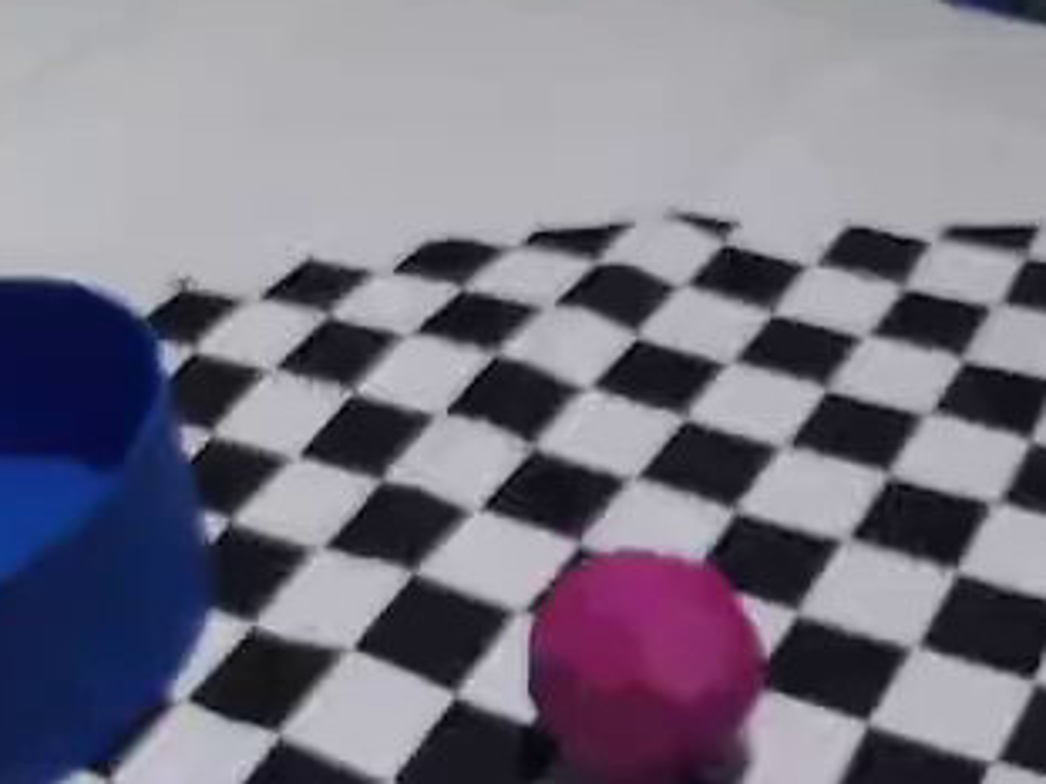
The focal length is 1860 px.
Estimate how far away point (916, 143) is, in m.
0.415
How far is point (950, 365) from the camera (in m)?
0.350
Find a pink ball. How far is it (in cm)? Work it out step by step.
Location: (650, 661)
Edges: (533, 667), (761, 667)
Size in the image = 761 − 533 = 228 px
Real size ≈ 3.2 cm
Distance from the camera = focal length × real size / size in the image = 1860 × 3.2 / 228 = 26.1 cm
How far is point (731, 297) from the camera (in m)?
0.367
